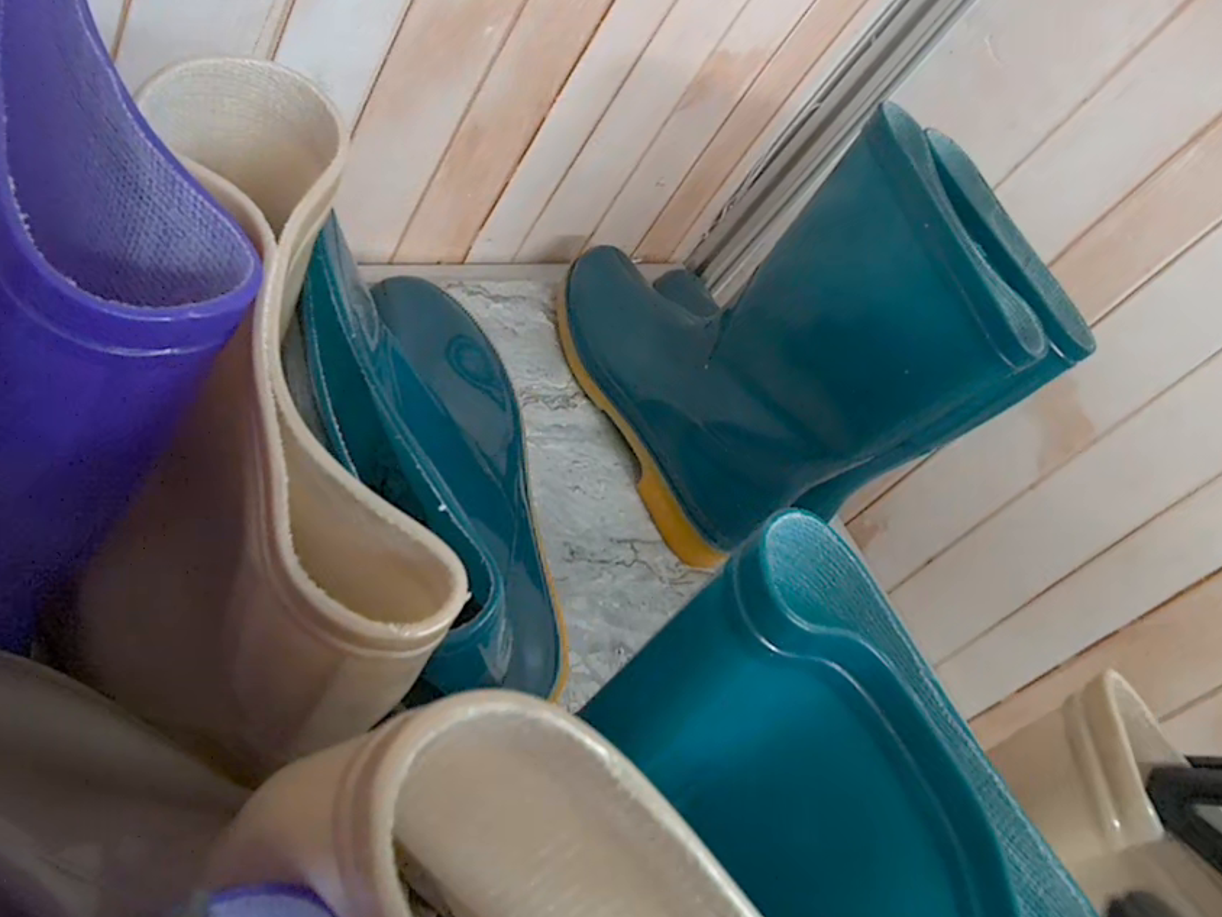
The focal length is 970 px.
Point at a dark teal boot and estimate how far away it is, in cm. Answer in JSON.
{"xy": [899, 322], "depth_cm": 53.6}
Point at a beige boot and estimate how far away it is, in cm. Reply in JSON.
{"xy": [271, 600], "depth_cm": 20.8}
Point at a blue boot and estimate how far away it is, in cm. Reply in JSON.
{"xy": [784, 714], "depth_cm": 29.0}
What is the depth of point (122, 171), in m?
0.209
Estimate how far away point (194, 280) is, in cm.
20.8
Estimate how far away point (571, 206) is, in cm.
74.1
